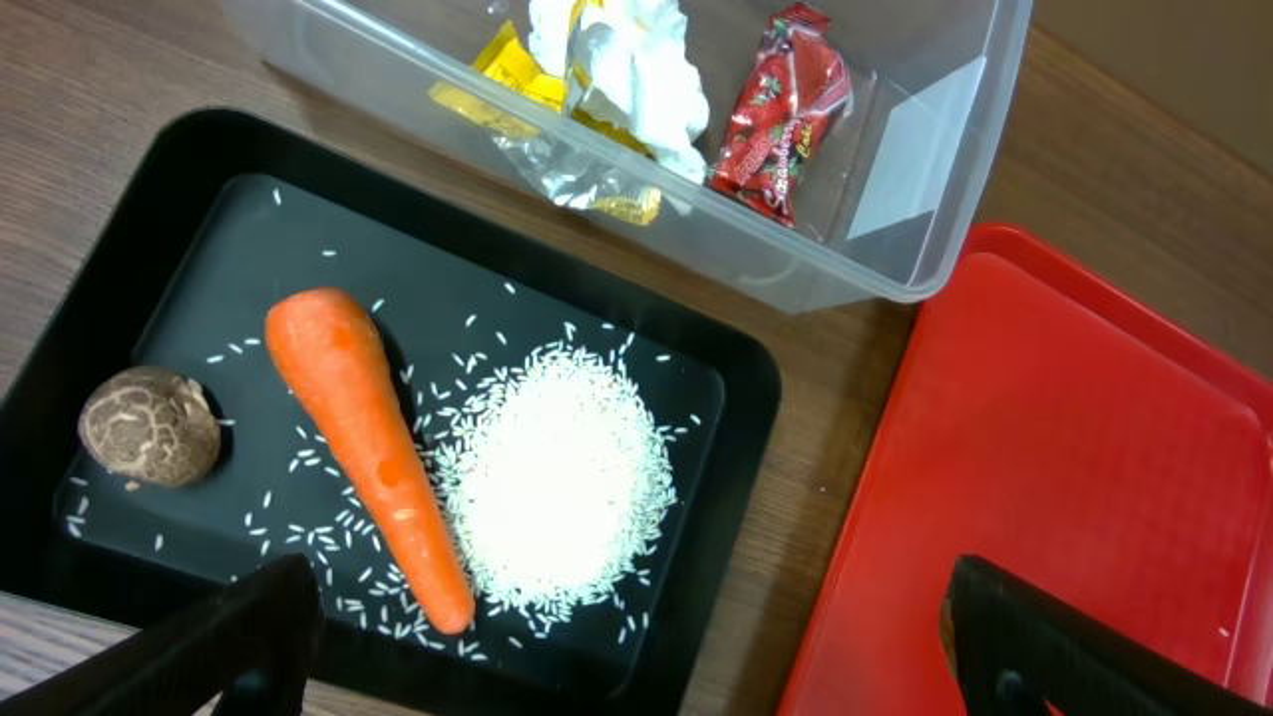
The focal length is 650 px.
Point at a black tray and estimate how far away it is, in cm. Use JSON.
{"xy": [253, 219], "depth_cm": 27.7}
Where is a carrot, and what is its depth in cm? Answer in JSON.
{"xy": [321, 329], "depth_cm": 24.4}
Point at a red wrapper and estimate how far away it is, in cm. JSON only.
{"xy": [798, 88], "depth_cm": 32.0}
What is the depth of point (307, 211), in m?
0.283
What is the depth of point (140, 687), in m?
0.062
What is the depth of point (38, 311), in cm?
25.4
